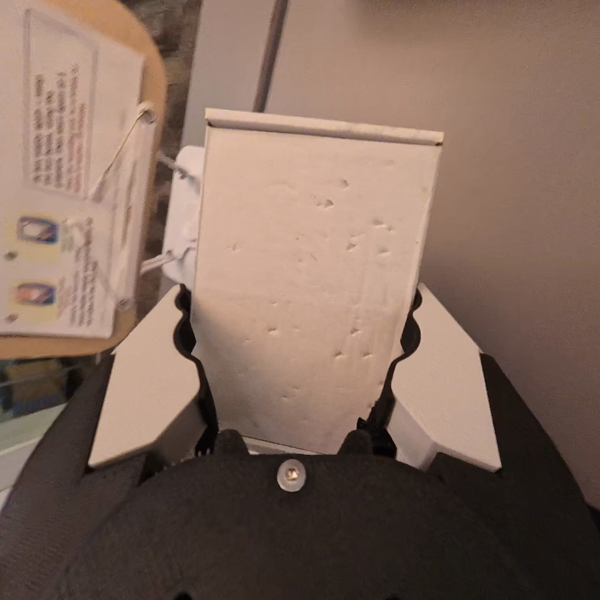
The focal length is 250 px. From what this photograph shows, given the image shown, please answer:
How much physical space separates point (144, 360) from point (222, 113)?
106mm

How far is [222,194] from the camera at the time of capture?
0.377 ft

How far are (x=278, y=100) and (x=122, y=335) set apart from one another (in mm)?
354

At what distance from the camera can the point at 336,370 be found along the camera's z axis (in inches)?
4.72

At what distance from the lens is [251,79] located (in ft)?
1.12

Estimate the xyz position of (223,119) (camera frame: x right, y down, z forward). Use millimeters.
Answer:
(-33, -79, 110)

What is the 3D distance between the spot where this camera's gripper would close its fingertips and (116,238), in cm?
23.0

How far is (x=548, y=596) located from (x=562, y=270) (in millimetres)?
232

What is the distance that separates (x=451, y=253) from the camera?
230mm

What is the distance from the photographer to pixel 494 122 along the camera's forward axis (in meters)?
0.21

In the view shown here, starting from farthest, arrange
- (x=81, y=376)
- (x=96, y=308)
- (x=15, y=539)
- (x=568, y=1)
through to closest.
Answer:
(x=81, y=376) → (x=96, y=308) → (x=568, y=1) → (x=15, y=539)

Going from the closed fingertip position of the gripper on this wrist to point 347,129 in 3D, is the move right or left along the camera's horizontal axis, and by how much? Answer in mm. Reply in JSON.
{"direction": "right", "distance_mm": 21}

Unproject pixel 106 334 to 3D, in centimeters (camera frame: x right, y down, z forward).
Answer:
(-22.4, 4.0, 29.2)

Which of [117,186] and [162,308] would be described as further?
[117,186]

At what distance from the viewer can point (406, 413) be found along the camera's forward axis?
6.5 cm

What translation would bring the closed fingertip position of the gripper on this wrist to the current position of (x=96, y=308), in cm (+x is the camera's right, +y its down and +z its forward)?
(-22.6, 2.4, 12.8)

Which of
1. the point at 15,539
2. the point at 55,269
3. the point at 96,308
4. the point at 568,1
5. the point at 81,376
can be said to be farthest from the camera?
the point at 81,376

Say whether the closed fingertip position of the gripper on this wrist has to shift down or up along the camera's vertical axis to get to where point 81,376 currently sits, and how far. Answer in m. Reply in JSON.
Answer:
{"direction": "down", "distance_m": 0.906}

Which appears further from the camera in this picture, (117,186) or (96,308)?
(96,308)

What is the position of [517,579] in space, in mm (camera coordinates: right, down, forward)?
(33, 43, 39)

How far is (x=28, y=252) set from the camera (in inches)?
9.31

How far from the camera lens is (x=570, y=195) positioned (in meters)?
0.19

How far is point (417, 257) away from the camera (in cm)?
11.0

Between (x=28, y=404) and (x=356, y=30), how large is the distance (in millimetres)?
3891

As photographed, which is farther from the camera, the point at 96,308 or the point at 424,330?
the point at 96,308

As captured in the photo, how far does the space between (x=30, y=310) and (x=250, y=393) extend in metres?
0.28

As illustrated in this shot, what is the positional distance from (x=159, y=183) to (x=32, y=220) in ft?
6.01
